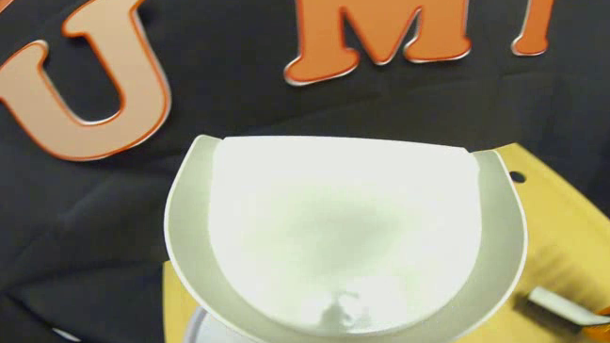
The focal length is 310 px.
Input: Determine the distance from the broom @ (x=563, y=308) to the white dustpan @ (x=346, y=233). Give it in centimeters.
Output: roughly 37.0 cm
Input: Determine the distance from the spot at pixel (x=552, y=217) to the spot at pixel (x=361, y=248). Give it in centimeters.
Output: roughly 54.2 cm
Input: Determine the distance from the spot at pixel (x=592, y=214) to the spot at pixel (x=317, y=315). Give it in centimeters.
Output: roughly 67.0 cm
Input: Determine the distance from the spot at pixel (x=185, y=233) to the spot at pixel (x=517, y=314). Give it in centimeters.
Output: roughly 46.4 cm
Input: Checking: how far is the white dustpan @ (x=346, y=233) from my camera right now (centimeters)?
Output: Somewhere near 17.9 cm.
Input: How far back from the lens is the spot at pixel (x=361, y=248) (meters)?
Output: Roughly 0.173 m from the viewpoint.
